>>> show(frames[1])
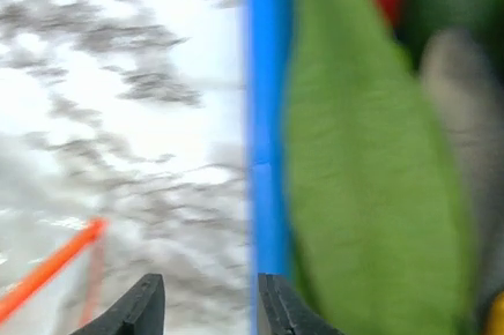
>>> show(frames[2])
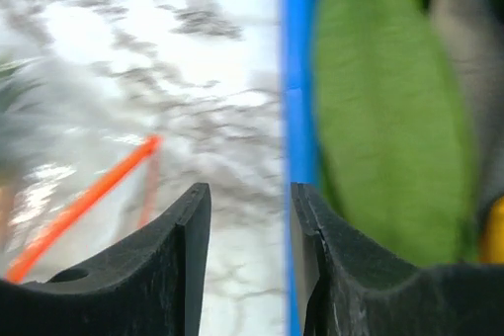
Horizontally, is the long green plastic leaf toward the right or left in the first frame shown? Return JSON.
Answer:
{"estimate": "right"}
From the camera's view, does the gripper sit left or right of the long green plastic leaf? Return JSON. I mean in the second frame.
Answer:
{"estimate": "left"}
